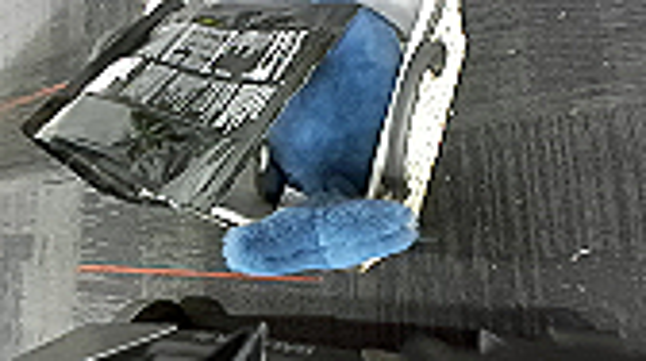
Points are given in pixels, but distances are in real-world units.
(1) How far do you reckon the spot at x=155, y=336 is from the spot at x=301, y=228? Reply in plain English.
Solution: My estimate is 261 mm.
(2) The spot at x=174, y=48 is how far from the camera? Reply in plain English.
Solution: 365 mm, roughly.
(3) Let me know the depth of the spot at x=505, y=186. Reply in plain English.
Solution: The camera is 390 mm from the spot at x=505, y=186.
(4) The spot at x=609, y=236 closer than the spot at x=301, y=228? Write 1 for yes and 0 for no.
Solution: 0
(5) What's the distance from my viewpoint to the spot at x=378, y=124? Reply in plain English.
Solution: Around 356 mm.
